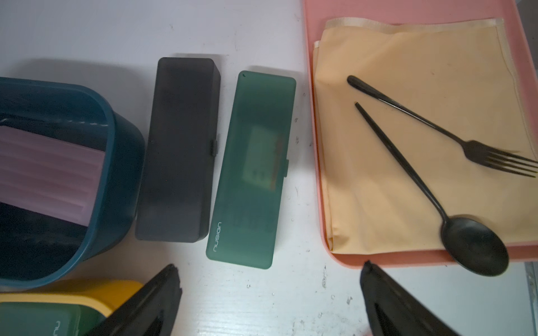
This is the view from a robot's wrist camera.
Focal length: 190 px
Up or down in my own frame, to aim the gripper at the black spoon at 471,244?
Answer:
down
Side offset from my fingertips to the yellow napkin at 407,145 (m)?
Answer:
0.160 m to the right
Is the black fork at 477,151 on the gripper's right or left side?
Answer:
right
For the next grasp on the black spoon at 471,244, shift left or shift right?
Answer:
right
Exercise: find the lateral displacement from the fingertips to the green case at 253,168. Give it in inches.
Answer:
0.7 in to the left
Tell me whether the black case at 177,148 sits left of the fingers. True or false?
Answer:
true
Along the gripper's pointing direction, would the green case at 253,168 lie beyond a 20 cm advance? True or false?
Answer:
false
